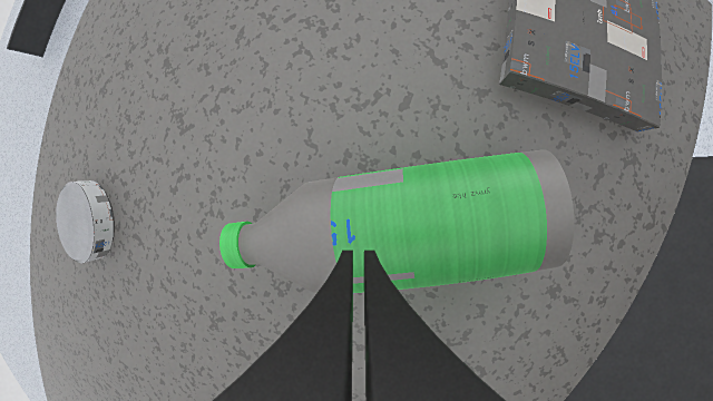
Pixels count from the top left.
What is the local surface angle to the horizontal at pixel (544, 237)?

Roughly 15 degrees.

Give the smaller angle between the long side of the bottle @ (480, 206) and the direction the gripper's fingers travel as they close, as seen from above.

Roughly 8 degrees.

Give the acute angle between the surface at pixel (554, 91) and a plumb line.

Roughly 1 degree.

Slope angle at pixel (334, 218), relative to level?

Roughly 24 degrees.

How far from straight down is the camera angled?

Roughly 12 degrees.

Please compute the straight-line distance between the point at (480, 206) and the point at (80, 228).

Roughly 34.2 cm.

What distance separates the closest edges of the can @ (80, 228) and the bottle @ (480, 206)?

Roughly 17.1 cm.

